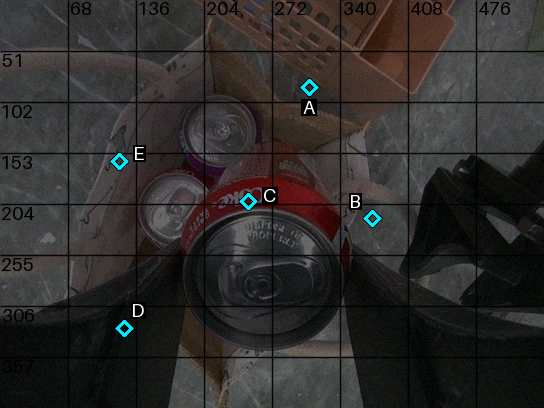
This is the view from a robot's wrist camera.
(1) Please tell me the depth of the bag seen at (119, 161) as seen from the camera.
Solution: 0.215 metres.
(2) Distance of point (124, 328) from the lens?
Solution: 0.080 metres.
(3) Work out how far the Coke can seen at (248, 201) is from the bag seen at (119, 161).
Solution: 0.138 metres.
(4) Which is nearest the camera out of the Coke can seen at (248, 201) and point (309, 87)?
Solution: The Coke can seen at (248, 201).
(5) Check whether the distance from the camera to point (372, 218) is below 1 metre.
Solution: Yes.
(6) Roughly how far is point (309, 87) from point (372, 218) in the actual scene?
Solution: 0.165 metres.
